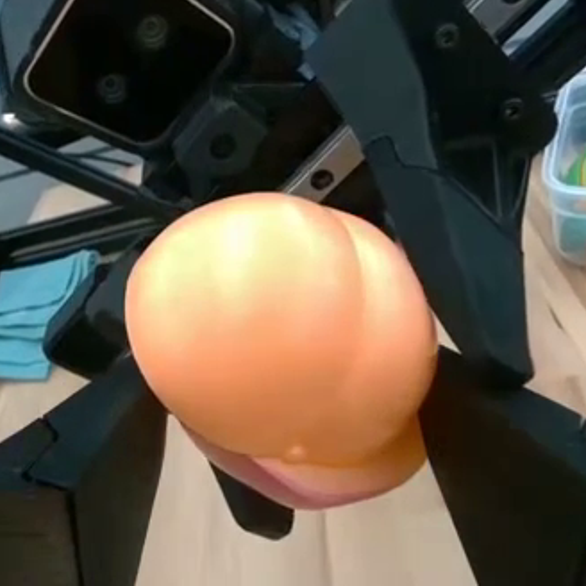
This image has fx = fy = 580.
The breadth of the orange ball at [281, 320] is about 49 mm.
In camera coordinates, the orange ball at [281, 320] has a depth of 79 mm.
